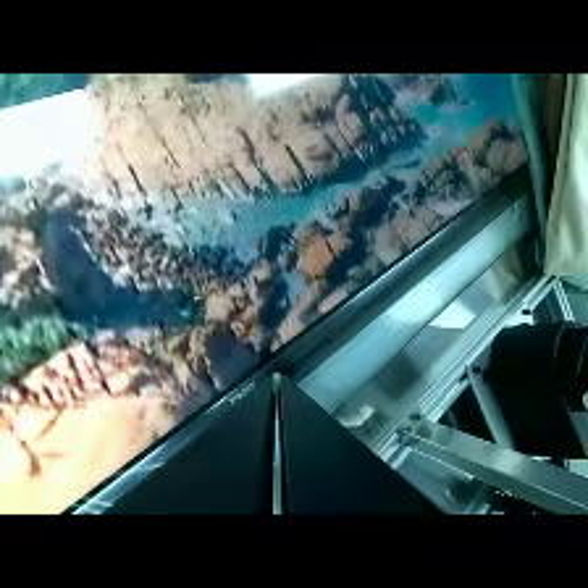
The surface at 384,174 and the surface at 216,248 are 22.5 centimetres apart.
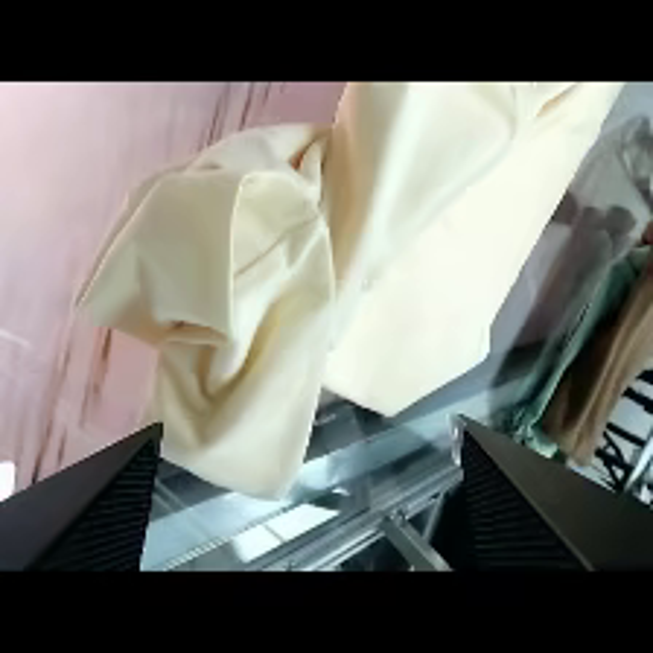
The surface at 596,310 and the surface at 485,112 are 57.3 centimetres apart.
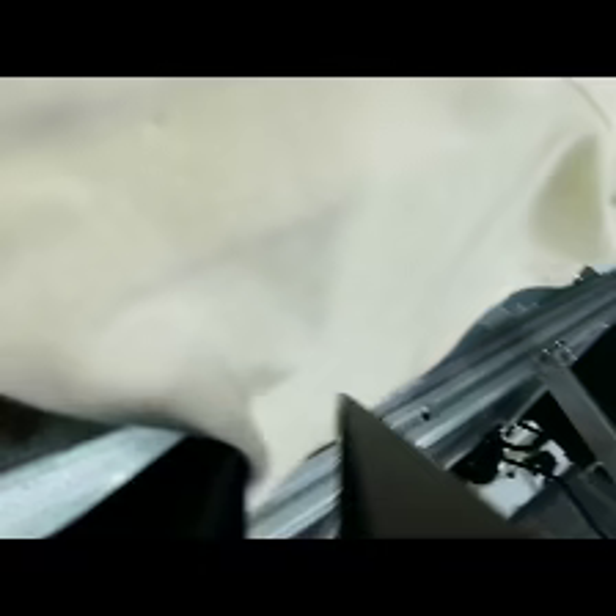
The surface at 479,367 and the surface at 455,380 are 2.8 centimetres apart.
